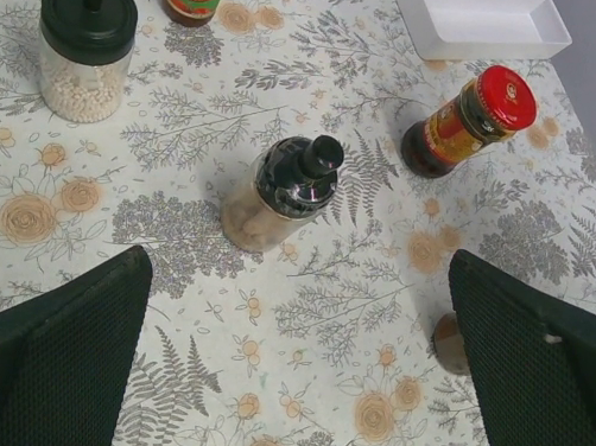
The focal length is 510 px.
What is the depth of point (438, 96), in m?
0.630
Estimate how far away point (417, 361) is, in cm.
48.1
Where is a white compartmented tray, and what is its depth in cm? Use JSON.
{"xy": [475, 2], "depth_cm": 73.8}
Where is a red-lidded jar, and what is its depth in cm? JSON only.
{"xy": [493, 108], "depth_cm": 45.2}
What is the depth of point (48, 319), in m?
0.090
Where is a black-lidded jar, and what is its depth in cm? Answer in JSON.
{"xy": [87, 5], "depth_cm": 33.3}
